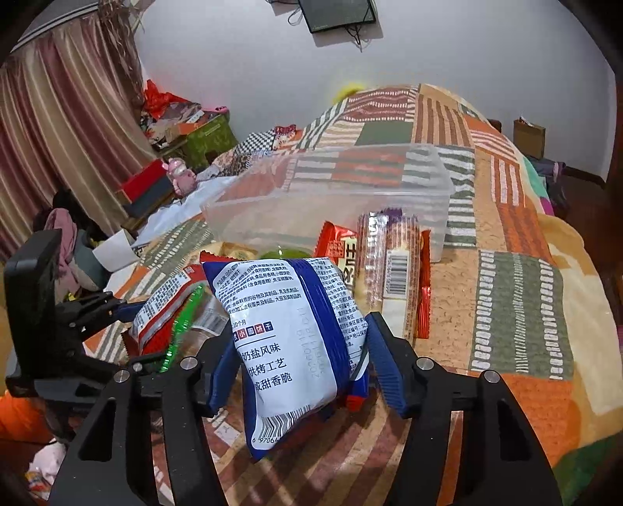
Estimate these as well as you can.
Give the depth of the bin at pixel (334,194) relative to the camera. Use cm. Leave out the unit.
19.0
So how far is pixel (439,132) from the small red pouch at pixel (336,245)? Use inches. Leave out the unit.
14.7
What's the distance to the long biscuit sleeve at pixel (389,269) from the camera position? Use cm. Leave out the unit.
14.4
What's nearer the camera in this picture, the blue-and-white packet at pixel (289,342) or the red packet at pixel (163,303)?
blue-and-white packet
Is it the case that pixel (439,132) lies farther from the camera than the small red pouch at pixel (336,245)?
yes
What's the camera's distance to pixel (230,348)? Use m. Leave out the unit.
0.087
